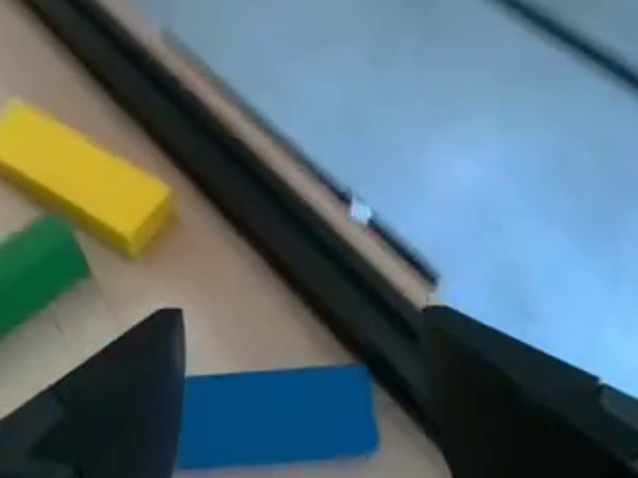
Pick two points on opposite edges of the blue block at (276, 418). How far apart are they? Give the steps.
True size ~ 2.6 cm
Opposite edges: (273, 371), (280, 462)
Size in pixels = sqrt((280 - 273)**2 + (462 - 371)**2) = 91 px
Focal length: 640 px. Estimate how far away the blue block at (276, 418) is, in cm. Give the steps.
Depth = focal length * true size / size in pixels = 640 * 2.6 / 91 = 18.3 cm
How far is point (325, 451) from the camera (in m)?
0.18
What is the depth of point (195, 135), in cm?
24.1
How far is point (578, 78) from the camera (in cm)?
145.8
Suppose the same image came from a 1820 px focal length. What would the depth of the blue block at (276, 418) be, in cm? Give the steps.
Depth = focal length * true size / size in pixels = 1820 * 2.6 / 91 = 52.0 cm
